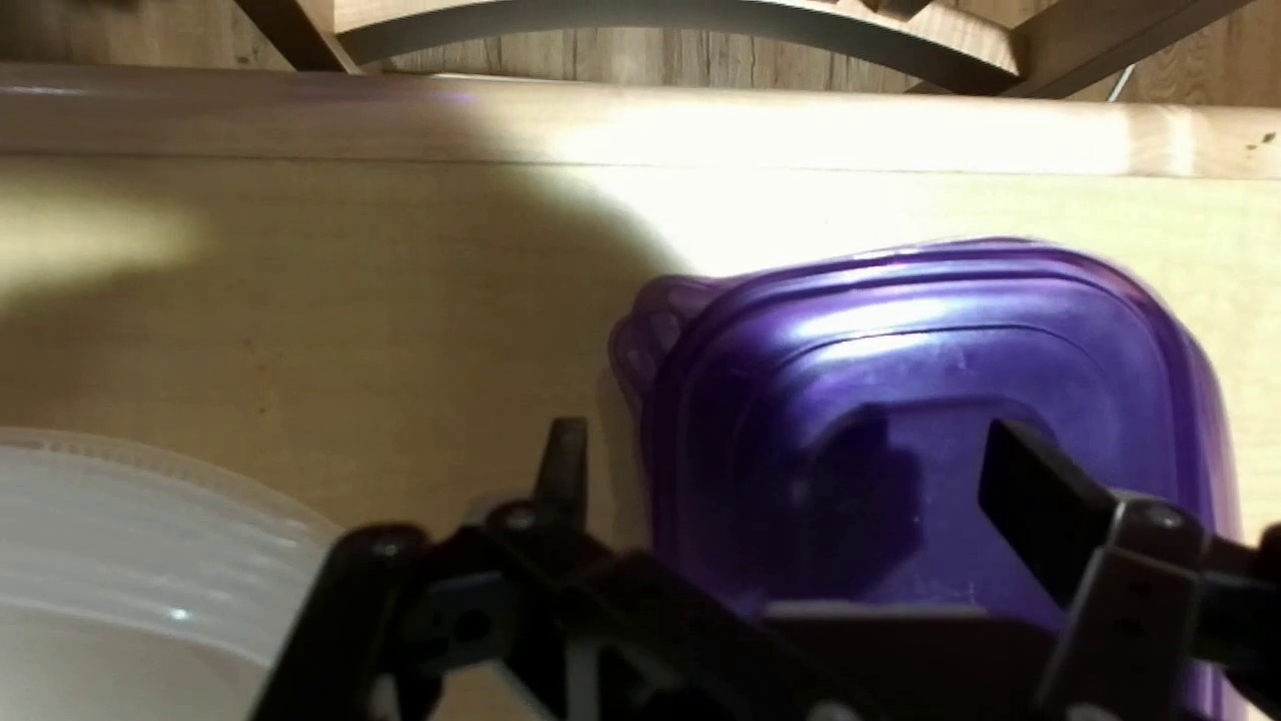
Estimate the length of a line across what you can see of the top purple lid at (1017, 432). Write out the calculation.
True size ≈ 17.9 cm
Edges: (647, 479), (1222, 406)
Apparent size = sqrt((1222 - 647)^2 + (479 - 406)^2) = 580 px
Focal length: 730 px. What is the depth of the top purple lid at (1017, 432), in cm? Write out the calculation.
Depth = focal length * true size / apparent size = 730 * 17.9 / 580 = 22.5 cm
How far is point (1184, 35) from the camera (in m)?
0.37
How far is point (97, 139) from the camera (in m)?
0.20
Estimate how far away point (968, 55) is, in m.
0.46
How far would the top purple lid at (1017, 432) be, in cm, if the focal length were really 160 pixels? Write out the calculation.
Depth = focal length * true size / apparent size = 160 * 17.9 / 580 = 4.9 cm
